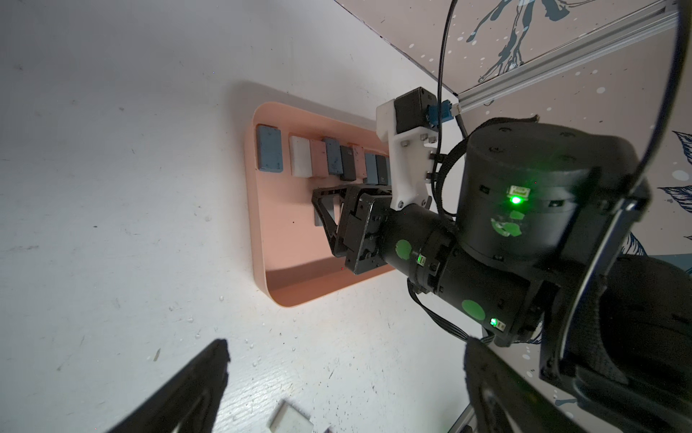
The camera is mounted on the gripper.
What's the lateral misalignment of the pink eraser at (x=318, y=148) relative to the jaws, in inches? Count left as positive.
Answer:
1.3
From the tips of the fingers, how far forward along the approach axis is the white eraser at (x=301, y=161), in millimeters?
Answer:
220
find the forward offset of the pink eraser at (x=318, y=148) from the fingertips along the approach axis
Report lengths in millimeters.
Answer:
246
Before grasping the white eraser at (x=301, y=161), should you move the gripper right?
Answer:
no
